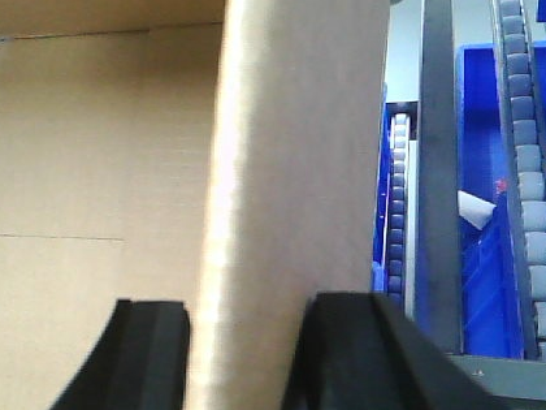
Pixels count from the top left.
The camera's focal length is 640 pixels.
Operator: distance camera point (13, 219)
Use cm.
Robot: 37 centimetres.
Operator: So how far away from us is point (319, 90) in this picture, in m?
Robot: 0.12 metres.
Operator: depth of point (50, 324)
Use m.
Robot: 0.35 metres.
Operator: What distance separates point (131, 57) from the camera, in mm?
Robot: 372 millimetres.
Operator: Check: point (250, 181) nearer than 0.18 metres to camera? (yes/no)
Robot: Yes.
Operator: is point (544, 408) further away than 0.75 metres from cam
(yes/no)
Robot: No.
